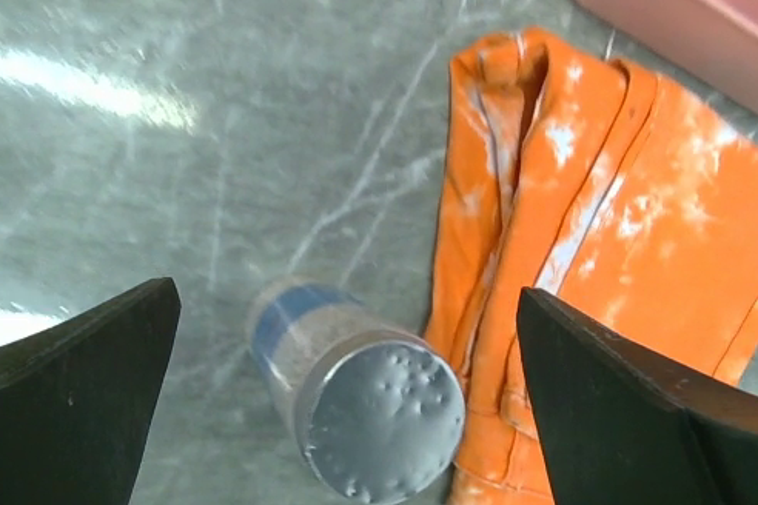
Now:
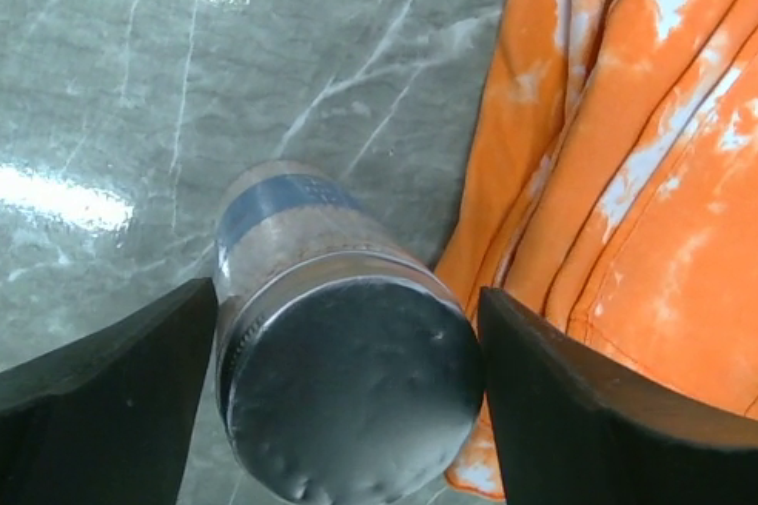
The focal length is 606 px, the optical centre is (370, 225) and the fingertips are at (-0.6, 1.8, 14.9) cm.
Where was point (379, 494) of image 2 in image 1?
[401, 491]
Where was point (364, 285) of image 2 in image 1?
[384, 348]
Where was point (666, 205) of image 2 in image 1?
[587, 282]
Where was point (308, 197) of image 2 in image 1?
[328, 304]
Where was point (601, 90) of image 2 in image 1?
[525, 203]
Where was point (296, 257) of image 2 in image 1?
[336, 343]
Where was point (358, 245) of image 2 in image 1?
[372, 325]
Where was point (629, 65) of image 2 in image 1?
[541, 184]
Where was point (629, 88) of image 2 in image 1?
[544, 200]
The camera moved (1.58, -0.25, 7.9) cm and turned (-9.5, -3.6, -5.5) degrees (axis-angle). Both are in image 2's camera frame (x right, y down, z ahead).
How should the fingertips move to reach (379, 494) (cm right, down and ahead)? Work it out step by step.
Match in image 1: (401, 491)
Lens distortion: small
With the camera's turn undone = (401, 491) rotated by (9.5, 3.6, 5.5) degrees = (417, 383)
Disparity in y = 383 − 494 = -111 px
Pixels from centre = 383 − 225 = 158 px
Depth = (focal length × move down − pixels from centre × move ahead) ÷ disparity = (606 × (-0.25) − 158 × 7.9) ÷ (-111) = (-151.5 − 1248.2) ÷ (-111) = -1399.7 ÷ (-111) = 12.6 cm
Right of the camera = (x − centre x) × depth ÷ focal length = (379 − 370) × 12.6 ÷ 606 = 0.2 cm
Down from the camera = (y − centre y) × depth ÷ focal length = (494 − 225) × 12.6 ÷ 606 = 5.6 cm
Offset = (right, down, depth) − fingertips = (0.2, 5.6, 12.6) − (-0.6, 1.8, 14.9) = (0.8, 3.8, -2.3) cm
If I closed now, would that point be between the fingertips? maybe
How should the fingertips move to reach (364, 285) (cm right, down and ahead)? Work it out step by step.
Match in image 1: (384, 348)
Lens distortion: small
With the camera's turn undone = (384, 348) rotated by (9.5, 3.6, 5.5) degrees = (415, 249)
Disparity in x = 415 − 364 = 51 px
Pixels from centre = 415 − 370 = 45 px
Depth = (focal length × move right − pixels from centre × move ahead) ÷ disparity = (606 × 1.58 − 45 × 7.9) ÷ 51 = (957.48 − 355.5) ÷ 51 = 601.98 ÷ 51 = 11.8 cm
Right of the camera = (x − centre x) × depth ÷ focal length = (364 − 370) × 11.8 ÷ 606 = -0.1 cm
Down from the camera = (y − centre y) × depth ÷ focal length = (285 − 225) × 11.8 ÷ 606 = 1.2 cm
Offset = (right, down, depth) − fingertips = (-0.1, 1.2, 11.8) − (-0.6, 1.8, 14.9) = (0.5, -0.6, -3.1) cm
If I closed now, would that point be between the fingertips? no
